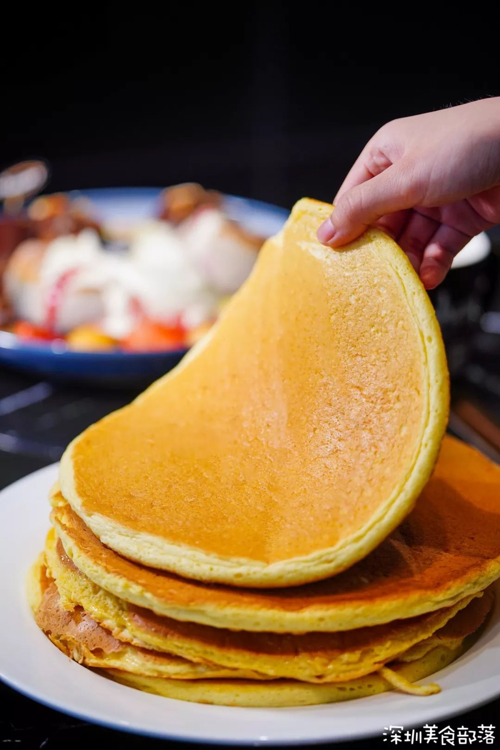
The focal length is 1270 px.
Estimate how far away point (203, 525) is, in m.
0.525
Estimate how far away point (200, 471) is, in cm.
56.0
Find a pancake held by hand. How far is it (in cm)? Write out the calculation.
Position in the image: (279, 421)
Endpoints: (129, 556), (423, 290)
Apparent size = √((423 − 129)² + (556 − 290)²) = 396 px
Physical size ≈ 17.0 cm
Distance from the camera = focal length × physical size / apparent size = 1270 × 17.0 / 396 = 54.5 cm
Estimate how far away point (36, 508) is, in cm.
64.2
